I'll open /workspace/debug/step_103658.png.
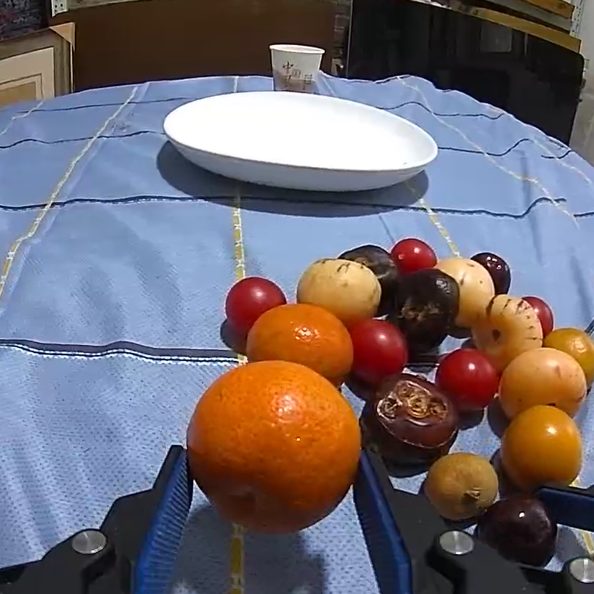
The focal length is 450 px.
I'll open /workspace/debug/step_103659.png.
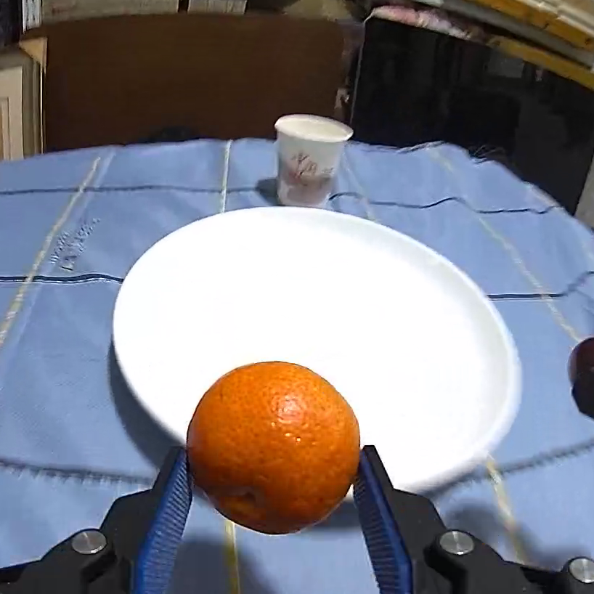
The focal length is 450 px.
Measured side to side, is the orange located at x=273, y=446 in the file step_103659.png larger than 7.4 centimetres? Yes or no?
No

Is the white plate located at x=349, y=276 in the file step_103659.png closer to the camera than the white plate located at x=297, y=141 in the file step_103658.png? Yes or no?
Yes

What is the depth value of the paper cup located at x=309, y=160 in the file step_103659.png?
About 38.9 centimetres

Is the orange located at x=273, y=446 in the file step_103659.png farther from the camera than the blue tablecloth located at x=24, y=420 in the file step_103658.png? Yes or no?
No

